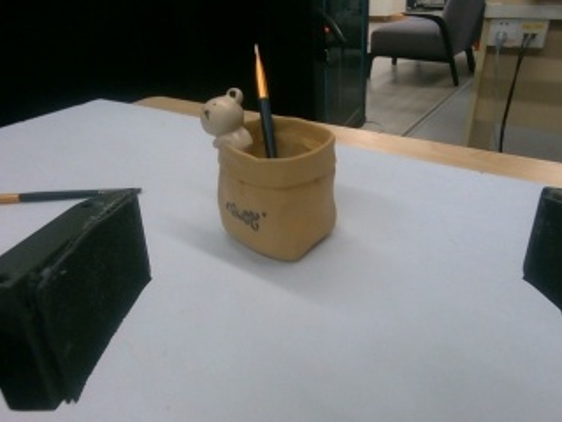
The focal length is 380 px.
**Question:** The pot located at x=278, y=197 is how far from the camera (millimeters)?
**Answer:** 234 millimeters

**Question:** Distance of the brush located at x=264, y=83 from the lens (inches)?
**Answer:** 11.0 inches

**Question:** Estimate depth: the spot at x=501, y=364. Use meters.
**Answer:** 0.178 meters

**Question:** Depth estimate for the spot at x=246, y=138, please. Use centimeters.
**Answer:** 24.6 centimeters

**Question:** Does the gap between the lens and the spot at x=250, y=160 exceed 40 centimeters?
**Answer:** No

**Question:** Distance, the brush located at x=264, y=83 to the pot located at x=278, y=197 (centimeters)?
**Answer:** 9.6 centimeters

